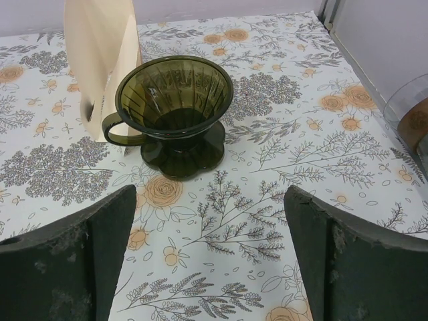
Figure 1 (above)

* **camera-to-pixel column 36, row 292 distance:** 0.07 m
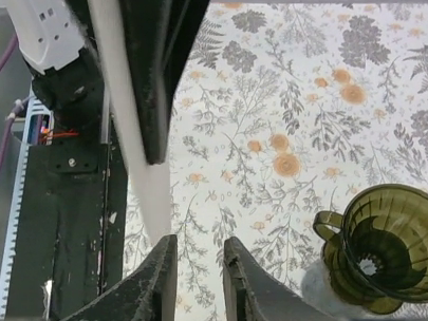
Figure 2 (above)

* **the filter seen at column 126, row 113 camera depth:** 0.14 m
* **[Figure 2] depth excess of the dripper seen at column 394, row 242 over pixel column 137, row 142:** 0.24 m
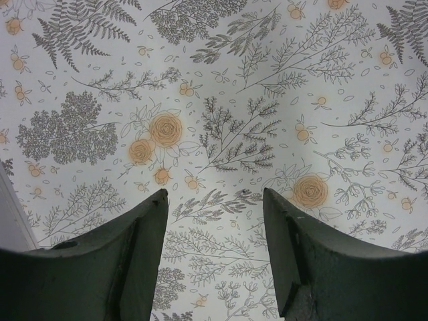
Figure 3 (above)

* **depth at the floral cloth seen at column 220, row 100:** 0.30 m
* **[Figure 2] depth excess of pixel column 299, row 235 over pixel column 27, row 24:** 0.11 m
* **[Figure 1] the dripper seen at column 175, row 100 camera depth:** 0.29 m
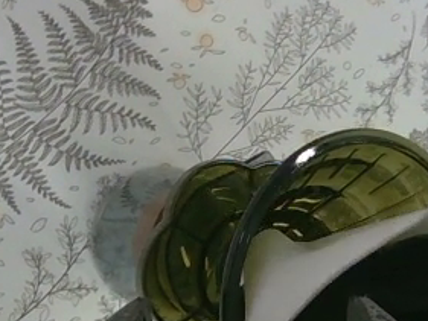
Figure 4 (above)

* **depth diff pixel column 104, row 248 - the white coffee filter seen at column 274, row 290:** 0.18 m
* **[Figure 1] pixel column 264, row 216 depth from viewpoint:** 0.25 m
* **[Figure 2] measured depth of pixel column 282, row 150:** 0.63 m
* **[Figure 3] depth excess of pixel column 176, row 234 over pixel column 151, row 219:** 0.21 m
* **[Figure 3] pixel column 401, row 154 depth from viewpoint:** 0.29 m
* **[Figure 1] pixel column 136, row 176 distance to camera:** 0.28 m
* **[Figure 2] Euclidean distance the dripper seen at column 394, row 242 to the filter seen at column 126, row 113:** 0.34 m
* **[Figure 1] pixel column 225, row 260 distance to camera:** 0.23 m
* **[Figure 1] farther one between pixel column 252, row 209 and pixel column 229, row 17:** Pixel column 229, row 17
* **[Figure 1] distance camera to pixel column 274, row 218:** 0.25 m
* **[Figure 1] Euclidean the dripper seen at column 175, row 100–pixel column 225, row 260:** 0.17 m
